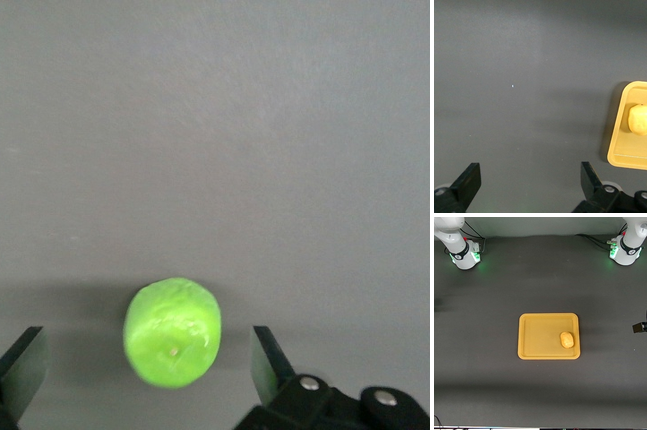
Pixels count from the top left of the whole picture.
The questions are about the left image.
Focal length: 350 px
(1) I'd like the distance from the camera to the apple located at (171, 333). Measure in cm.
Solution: The apple located at (171, 333) sits about 22.2 cm away.
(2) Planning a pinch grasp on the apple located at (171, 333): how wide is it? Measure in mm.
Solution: I'd say 67 mm.
